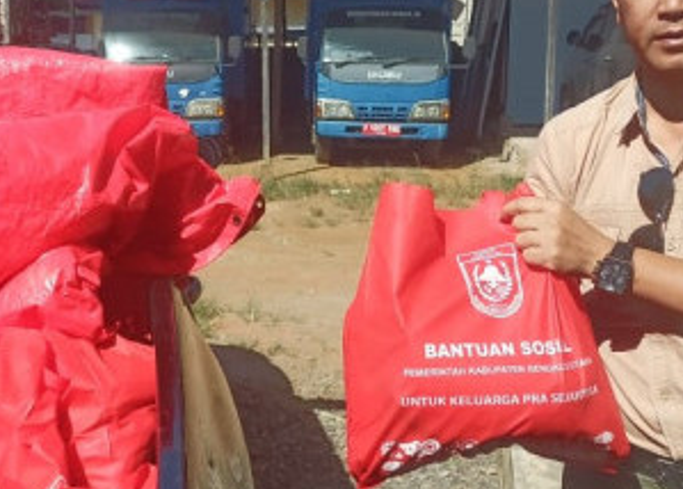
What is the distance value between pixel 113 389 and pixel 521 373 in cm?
70

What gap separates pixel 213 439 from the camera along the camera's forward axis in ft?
6.53

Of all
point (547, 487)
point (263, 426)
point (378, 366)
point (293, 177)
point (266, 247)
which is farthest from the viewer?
point (293, 177)

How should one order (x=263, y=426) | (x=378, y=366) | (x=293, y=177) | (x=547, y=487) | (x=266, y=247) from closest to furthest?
(x=378, y=366) → (x=547, y=487) → (x=263, y=426) → (x=266, y=247) → (x=293, y=177)

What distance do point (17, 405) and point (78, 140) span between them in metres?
0.63

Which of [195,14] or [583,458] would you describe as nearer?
[583,458]

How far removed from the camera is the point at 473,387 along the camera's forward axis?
1.83 m

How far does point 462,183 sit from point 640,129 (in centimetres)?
1052

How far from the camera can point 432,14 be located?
1406 centimetres

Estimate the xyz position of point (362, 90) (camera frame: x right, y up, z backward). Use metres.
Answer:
(0.24, 1.93, -13.30)

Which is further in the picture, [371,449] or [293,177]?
[293,177]

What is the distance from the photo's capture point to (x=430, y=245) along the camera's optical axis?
1.89 meters

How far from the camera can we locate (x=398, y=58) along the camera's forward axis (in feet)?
44.7

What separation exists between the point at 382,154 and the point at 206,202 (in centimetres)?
1185

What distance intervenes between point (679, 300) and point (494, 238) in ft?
1.06

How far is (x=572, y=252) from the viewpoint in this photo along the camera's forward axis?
183cm

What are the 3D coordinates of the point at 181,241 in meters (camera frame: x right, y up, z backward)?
(-0.38, 0.01, -2.44)

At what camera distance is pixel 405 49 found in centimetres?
1373

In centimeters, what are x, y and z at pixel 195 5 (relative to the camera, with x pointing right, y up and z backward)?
(-200, 327, -1419)

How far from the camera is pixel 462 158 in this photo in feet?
47.7

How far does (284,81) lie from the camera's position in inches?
693

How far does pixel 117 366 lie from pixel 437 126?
11.7 meters

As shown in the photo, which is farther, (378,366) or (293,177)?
(293,177)
